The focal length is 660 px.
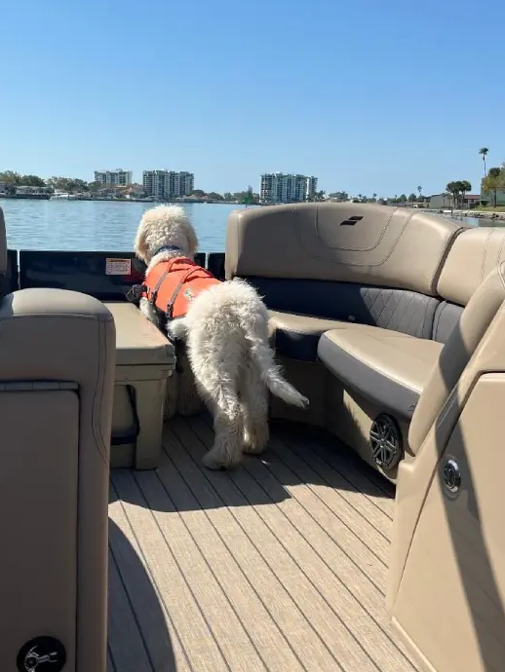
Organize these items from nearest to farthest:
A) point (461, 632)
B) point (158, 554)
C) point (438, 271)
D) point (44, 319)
point (44, 319) → point (461, 632) → point (158, 554) → point (438, 271)

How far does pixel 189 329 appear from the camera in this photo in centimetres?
362

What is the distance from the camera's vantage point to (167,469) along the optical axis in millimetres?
3499

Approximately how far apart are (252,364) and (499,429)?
76.8 inches

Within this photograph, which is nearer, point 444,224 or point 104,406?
point 104,406

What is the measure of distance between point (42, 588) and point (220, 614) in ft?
3.63

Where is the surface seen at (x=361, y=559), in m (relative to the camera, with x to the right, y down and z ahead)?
(0.44, 0.91, 2.70)

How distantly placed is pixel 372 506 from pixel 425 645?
1.17 meters

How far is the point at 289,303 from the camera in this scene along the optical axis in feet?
15.6

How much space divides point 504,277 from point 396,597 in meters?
1.14

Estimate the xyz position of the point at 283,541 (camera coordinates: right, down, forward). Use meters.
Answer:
(0.13, 0.87, 2.82)

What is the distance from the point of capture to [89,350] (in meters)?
1.25

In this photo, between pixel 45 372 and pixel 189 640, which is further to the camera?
pixel 189 640

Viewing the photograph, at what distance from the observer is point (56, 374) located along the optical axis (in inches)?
48.9

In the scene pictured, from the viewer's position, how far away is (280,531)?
9.51 feet

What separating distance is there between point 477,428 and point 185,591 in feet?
4.13

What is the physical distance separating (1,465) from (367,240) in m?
3.77

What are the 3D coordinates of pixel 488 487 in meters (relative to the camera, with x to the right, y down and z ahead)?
(0.61, 0.39, 1.71)

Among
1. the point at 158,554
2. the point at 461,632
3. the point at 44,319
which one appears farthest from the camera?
the point at 158,554

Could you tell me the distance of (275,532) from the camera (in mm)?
2889

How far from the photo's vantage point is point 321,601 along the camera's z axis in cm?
240

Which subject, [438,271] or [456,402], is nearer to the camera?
[456,402]

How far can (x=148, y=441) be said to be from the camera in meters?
3.46
